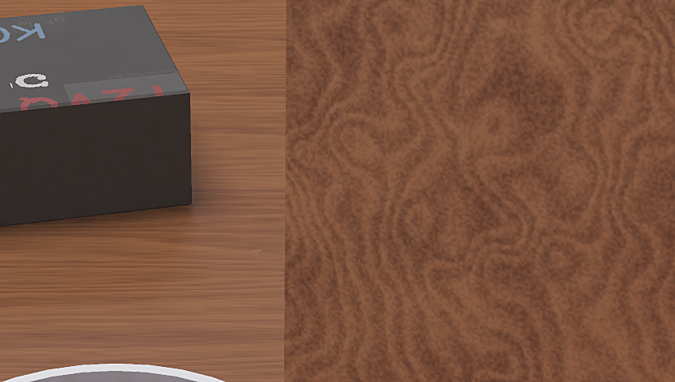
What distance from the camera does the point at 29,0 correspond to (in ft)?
2.896

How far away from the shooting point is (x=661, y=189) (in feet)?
1.042

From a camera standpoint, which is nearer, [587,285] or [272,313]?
[587,285]

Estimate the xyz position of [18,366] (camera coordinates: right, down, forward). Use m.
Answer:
(-0.090, 0.050, 0.644)

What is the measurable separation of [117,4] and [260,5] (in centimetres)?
5.5

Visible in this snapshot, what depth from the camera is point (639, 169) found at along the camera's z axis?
31.8cm

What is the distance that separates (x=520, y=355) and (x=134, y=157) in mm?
390

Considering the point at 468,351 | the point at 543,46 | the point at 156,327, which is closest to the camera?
the point at 543,46

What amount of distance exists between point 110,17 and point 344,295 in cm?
42.4

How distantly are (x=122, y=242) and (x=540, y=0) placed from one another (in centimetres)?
40.8

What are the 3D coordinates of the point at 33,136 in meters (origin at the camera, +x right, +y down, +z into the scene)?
(-0.095, -0.017, 0.706)

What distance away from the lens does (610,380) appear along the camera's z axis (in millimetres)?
335

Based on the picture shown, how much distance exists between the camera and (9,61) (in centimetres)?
73.1

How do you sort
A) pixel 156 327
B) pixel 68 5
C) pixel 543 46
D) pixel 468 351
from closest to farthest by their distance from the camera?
pixel 543 46
pixel 468 351
pixel 156 327
pixel 68 5

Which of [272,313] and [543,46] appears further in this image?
[272,313]

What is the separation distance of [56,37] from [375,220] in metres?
0.419

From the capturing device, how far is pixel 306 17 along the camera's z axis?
33.7 centimetres

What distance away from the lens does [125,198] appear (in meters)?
0.725

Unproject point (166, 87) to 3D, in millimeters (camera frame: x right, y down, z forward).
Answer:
(-54, -32, 715)

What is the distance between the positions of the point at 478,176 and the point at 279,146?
1.450 ft

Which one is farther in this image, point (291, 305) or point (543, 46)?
point (291, 305)

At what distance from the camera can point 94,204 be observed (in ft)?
2.370

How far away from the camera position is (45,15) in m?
0.765
